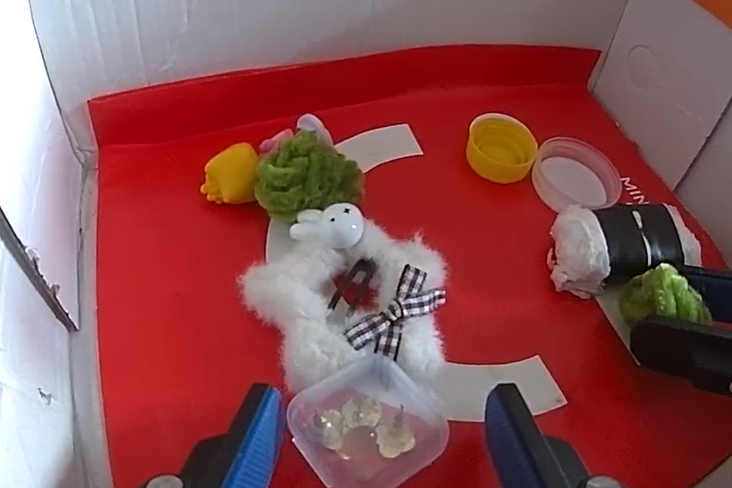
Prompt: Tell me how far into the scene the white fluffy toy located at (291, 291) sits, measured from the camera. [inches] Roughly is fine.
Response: 6

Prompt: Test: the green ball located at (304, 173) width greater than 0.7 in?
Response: yes

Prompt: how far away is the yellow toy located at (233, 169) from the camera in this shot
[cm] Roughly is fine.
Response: 16

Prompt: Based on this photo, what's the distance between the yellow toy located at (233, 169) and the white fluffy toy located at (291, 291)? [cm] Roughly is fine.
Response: 5

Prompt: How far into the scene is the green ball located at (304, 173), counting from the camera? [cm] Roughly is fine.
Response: 16

